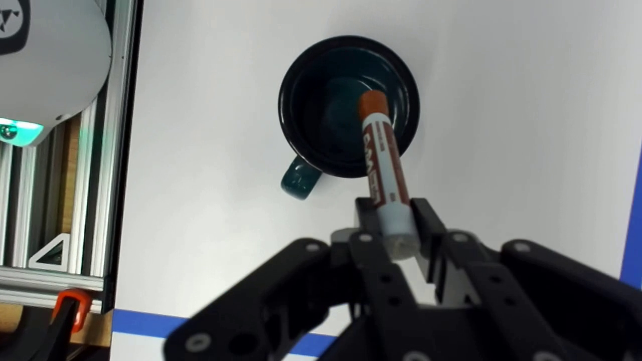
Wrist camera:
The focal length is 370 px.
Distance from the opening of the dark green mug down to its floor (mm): 84 mm
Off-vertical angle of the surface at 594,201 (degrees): 90°
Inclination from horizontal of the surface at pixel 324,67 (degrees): 86°
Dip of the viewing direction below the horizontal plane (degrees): 87°
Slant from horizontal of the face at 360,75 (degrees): 85°
